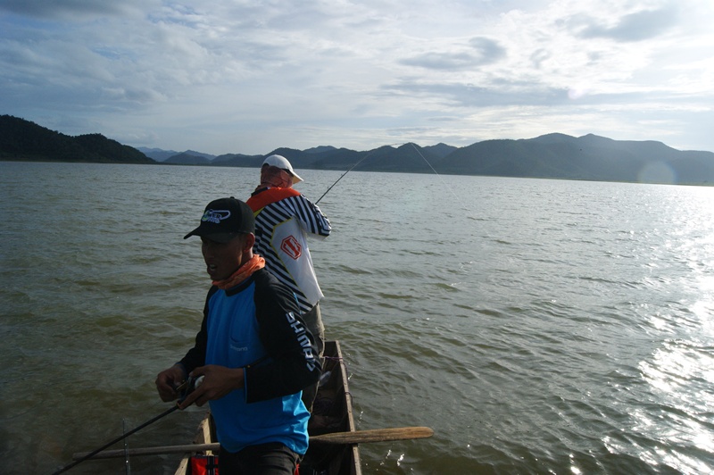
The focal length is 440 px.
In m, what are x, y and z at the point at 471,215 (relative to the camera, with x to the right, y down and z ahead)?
(9.19, -1.75, 35.50)

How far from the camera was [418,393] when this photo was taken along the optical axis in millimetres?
7719

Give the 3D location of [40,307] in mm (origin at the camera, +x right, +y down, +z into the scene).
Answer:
(-7577, 1678, 10609)

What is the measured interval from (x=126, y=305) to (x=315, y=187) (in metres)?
51.7

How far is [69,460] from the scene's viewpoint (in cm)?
575

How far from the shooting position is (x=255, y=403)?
280 centimetres

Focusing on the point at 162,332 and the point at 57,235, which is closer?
the point at 162,332

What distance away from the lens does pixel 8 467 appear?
5.50 m

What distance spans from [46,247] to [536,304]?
17.3 meters

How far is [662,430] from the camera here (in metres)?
6.82

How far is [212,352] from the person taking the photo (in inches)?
115

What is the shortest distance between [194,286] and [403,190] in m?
56.0

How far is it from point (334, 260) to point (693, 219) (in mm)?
45513

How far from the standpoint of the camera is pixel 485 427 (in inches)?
268

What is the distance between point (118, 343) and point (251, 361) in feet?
25.3

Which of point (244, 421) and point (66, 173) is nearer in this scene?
point (244, 421)

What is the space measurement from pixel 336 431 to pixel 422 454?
1.45 metres

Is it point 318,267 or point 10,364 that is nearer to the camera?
point 10,364

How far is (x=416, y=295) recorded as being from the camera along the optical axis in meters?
13.1

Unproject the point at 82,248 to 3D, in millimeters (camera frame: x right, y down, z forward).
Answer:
(-10454, 425, 16875)

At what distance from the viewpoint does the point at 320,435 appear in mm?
5148

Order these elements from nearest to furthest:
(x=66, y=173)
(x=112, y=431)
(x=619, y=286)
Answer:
1. (x=112, y=431)
2. (x=619, y=286)
3. (x=66, y=173)

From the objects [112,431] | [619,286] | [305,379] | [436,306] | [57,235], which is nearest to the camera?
[305,379]
